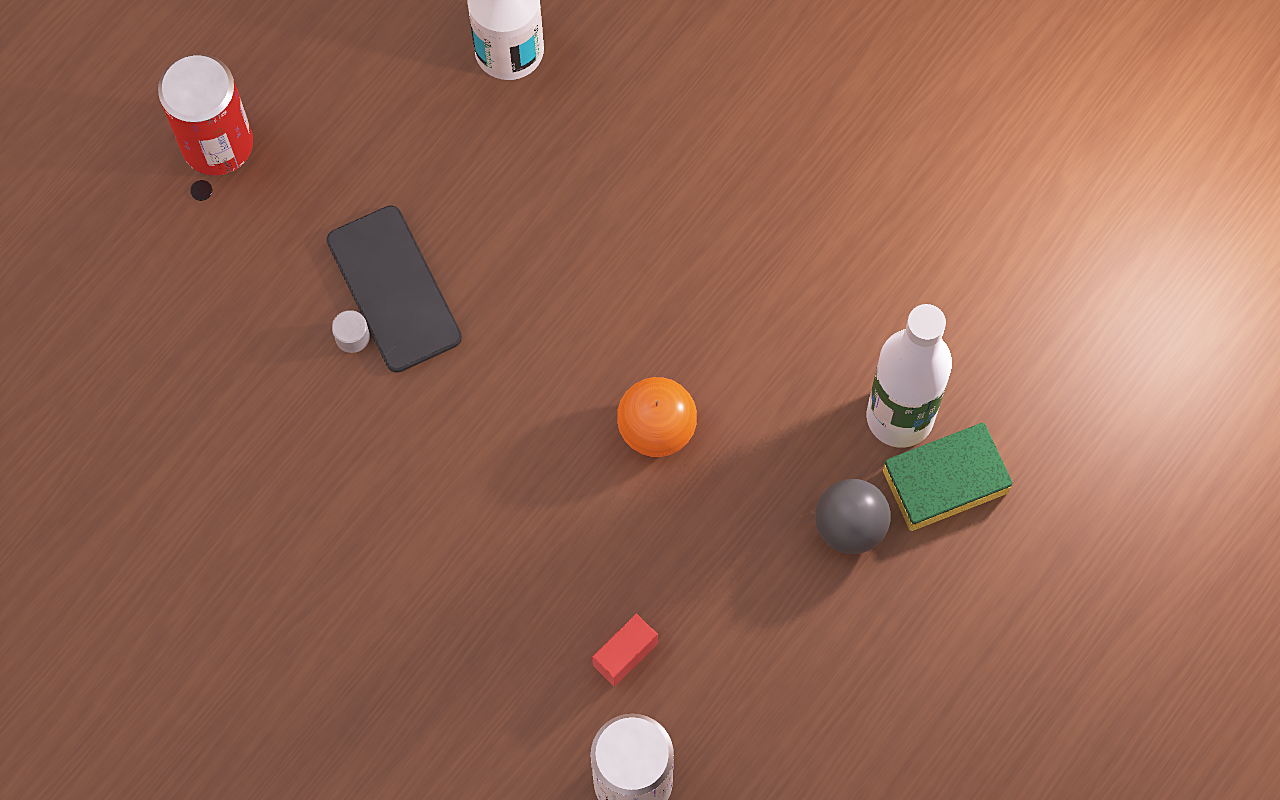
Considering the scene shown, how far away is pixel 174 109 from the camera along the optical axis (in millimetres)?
2226

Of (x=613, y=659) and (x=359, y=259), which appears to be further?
(x=359, y=259)

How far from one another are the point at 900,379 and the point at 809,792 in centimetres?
35.5

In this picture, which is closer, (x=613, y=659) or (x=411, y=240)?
(x=613, y=659)

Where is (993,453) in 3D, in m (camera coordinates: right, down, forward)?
(0.305, 0.046, 2.219)

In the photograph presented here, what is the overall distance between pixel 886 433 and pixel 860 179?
253mm

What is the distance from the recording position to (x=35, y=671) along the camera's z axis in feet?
7.180

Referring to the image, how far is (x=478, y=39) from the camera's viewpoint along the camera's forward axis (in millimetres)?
2315

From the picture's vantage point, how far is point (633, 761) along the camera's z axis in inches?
80.22

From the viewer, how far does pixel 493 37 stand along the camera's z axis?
229.1cm

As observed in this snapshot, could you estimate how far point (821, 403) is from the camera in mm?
2264

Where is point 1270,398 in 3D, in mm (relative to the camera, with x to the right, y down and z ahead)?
(555, -1, 2263)

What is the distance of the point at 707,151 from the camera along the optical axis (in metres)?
2.344

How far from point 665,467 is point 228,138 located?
1.591 ft

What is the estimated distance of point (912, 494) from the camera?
7.241ft

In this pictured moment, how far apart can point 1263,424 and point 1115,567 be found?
0.189 m
